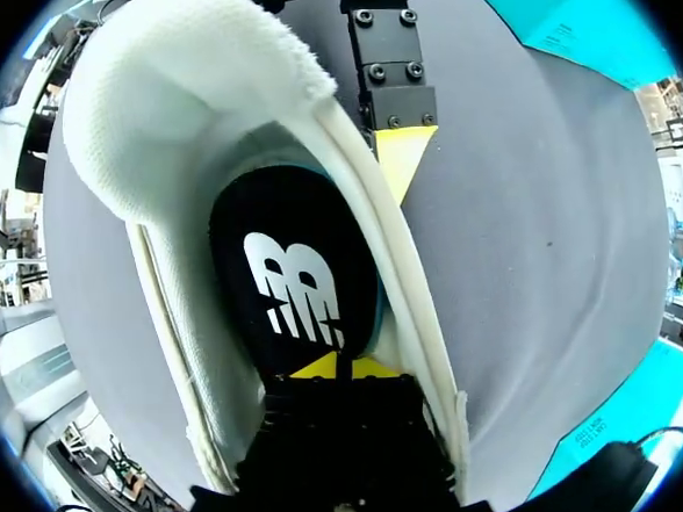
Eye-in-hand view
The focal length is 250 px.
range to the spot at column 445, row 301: 13cm
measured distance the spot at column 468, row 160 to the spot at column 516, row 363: 14cm
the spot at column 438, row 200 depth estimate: 12cm
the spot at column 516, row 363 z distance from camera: 13cm
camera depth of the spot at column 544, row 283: 12cm
